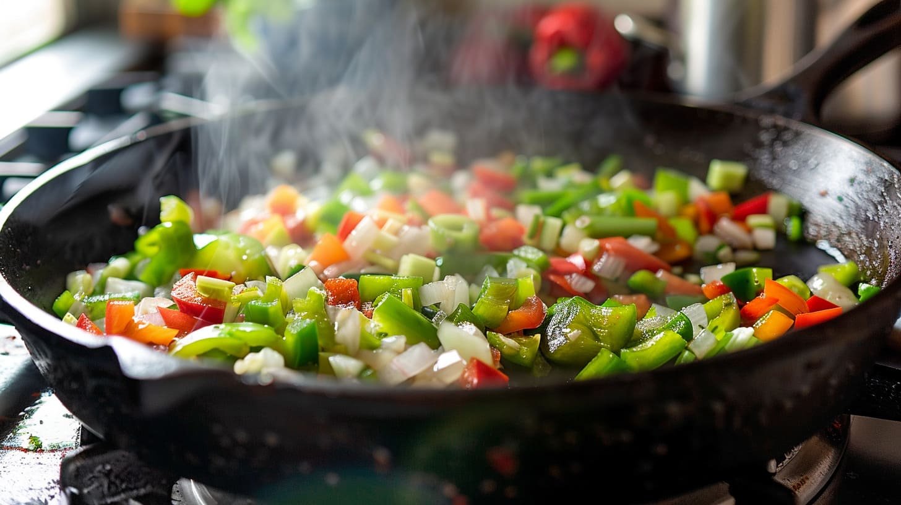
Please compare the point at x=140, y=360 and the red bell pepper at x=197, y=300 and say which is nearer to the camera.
The point at x=140, y=360

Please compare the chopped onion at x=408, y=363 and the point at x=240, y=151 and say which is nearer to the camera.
The chopped onion at x=408, y=363

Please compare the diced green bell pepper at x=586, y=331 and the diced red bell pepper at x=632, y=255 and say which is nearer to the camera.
The diced green bell pepper

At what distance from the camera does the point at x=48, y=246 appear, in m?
0.403 meters

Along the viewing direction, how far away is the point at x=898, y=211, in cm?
39.7 centimeters

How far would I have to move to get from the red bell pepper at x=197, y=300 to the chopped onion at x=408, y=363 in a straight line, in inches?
3.2 inches

